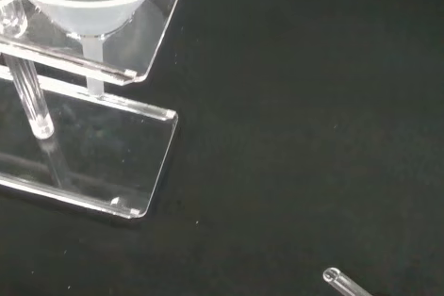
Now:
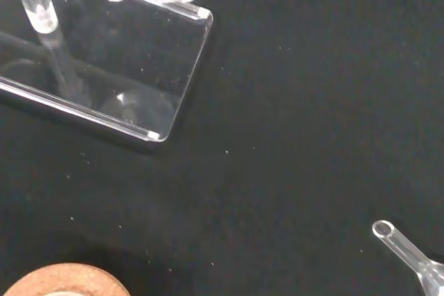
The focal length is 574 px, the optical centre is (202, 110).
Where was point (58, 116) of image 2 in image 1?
[55, 203]
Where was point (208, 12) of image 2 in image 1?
[174, 113]
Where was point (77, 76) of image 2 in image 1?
[70, 171]
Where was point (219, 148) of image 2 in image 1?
[189, 219]
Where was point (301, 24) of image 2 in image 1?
[249, 116]
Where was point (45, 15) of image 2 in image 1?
[44, 123]
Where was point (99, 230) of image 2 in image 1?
[92, 295]
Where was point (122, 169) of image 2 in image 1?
[109, 242]
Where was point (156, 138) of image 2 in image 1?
[137, 213]
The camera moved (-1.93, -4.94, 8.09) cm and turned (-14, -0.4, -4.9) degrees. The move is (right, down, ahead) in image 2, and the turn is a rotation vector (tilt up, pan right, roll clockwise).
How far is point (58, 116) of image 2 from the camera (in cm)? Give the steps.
Same point in image 1: (55, 203)
Lens distortion: small
With the camera's turn undone = (55, 203) rotated by (14, 0.4, 4.9) degrees = (59, 49)
Shift in y = 49 − 116 = -67 px
Pixels from centre = 49 − 110 = -61 px
Depth = (focal length × move down − pixels from centre × move ahead) ÷ shift = (574 × (-4.94) − (-61) × 8.09) ÷ (-67) = (-2835.56 − (-493.49)) ÷ (-67) = -2342.07 ÷ (-67) = 35.0 cm
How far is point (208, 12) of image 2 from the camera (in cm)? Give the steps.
Same point in image 1: (174, 113)
Lens distortion: small
With the camera's turn undone = (174, 113) rotated by (14, 0.4, 4.9) degrees = (183, -32)
Shift in y = -32 − 12 = -44 px
Pixels from centre = -32 − 110 = -142 px
Depth = (focal length × move down − pixels from centre × move ahead) ÷ shift = (574 × (-4.94) − (-142) × 8.09) ÷ (-44) = (-2835.56 − (-1148.78)) ÷ (-44) = -1686.78 ÷ (-44) = 38.3 cm
